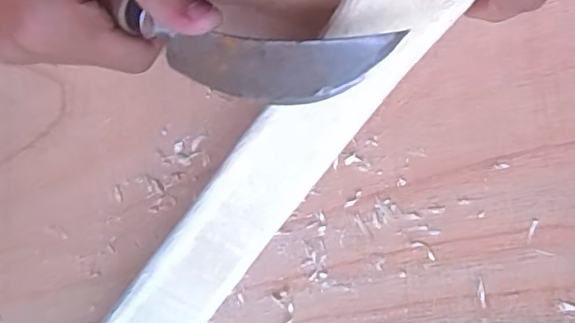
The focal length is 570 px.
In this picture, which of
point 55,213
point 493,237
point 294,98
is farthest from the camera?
point 55,213

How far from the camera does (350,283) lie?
255mm

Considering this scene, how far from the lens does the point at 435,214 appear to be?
0.801 ft

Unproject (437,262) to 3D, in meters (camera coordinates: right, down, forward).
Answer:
(0.066, 0.044, 0.243)

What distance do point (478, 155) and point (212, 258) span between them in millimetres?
121

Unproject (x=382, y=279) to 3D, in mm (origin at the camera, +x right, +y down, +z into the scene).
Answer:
(43, 51, 251)

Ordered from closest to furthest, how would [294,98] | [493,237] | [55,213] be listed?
[294,98], [493,237], [55,213]

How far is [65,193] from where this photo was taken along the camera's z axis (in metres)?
0.302

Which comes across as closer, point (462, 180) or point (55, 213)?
point (462, 180)

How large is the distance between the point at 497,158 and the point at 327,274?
9.1 centimetres

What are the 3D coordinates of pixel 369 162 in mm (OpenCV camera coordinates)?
(38, 0, 256)

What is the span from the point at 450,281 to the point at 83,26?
18.1 centimetres

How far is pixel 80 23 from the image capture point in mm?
233

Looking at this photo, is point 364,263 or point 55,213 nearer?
point 364,263

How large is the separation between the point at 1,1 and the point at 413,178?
0.574ft

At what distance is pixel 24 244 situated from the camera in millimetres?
307

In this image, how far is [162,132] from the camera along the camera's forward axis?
0.290 meters

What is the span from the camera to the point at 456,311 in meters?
0.239

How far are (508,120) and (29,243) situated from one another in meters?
0.234

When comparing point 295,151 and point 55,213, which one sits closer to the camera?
point 295,151

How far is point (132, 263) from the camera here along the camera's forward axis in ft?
0.948

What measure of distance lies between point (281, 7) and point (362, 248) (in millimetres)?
121

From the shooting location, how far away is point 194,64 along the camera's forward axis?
0.237m
